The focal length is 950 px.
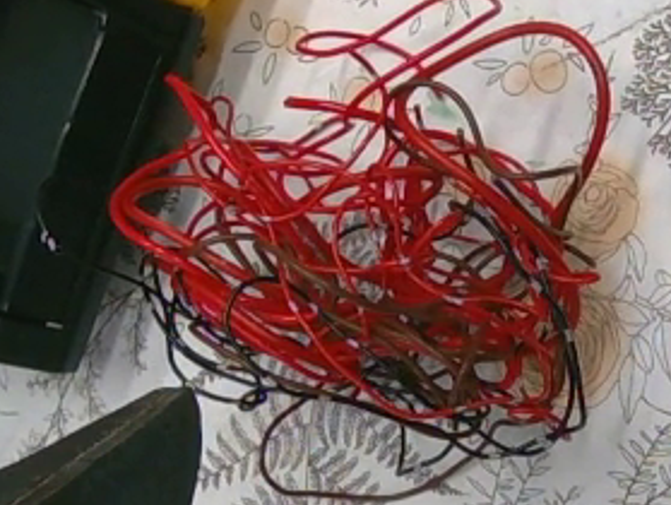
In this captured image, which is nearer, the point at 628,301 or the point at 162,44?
the point at 628,301

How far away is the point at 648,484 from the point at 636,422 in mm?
18

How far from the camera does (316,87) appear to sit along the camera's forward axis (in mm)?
308

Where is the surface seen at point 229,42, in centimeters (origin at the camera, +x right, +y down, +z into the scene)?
(-3.4, -6.9, 32.2)

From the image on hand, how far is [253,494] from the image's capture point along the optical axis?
0.311 m

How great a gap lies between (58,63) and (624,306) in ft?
0.696

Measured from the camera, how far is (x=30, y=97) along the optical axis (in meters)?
0.353

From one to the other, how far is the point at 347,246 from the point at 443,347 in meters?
0.076

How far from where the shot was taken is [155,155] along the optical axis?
0.306 m

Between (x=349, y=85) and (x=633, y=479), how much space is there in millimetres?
149

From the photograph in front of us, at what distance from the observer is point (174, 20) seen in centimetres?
29.1

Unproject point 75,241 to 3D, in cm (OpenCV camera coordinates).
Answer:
(-7.7, -0.3, 30.0)

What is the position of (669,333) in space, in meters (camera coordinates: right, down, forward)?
(0.095, 0.023, 0.257)

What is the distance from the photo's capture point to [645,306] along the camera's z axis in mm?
260

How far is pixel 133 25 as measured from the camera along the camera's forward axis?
0.287m

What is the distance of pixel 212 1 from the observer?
32.6cm

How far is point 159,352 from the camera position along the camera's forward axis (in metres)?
0.328

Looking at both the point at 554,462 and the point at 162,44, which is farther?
the point at 162,44

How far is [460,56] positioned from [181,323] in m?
0.136

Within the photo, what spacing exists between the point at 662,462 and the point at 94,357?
195 mm
